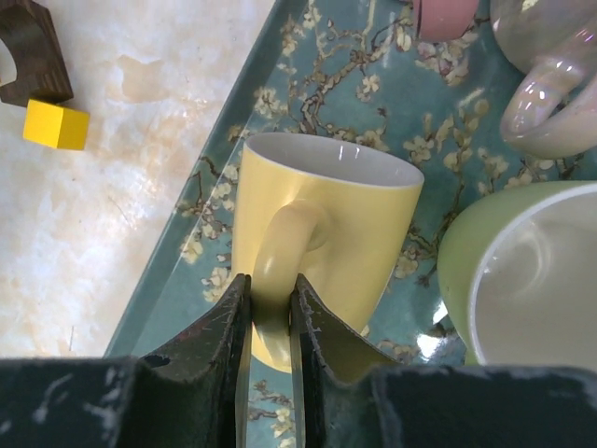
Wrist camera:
* **depth reading for the surface at <12, 46>:** 245 mm
* **the surface at <76, 177> camera depth:** 267 mm
* **line length the surface at <74, 378> to the surface at <229, 44>:** 244 mm
* **camera distance difference the surface at <229, 44> vs the surface at <74, 378>:** 211 mm
* **depth separation the surface at <370, 175> to the surface at <235, 172>:** 56 mm
